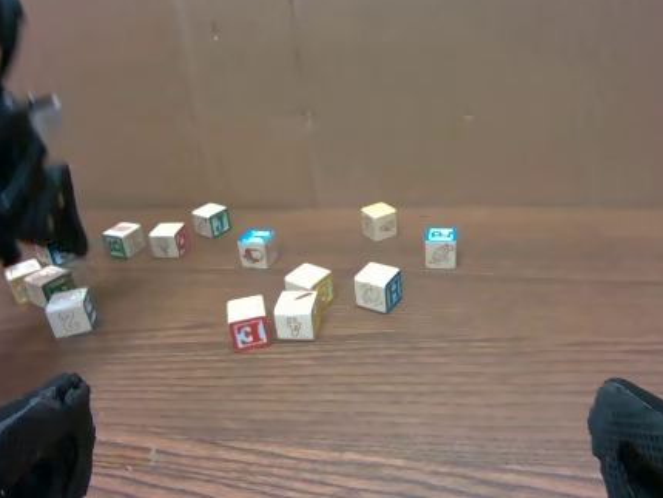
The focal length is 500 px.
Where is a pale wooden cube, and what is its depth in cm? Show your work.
Pixel: (380, 276)
Edge pixels: (355, 287), (401, 287)
Span in the image = 401 - 355 = 46 px
Real span ≈ 4.1 cm
Distance = focal length * real span / span in the image = 500 * 4.1 / 46 = 44.6 cm
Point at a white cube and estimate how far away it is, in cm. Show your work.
Pixel: (71, 313)
Edge pixels: (66, 292), (76, 334)
Span in the image = sqrt((76 - 66)^2 + (334 - 292)^2) = 43 px
Real span ≈ 3.8 cm
Distance = focal length * real span / span in the image = 500 * 3.8 / 43 = 44.2 cm
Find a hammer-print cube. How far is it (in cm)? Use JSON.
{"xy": [122, 236], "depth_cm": 55.5}
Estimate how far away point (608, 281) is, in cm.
44.9
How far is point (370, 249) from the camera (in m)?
0.542
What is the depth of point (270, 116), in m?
0.605
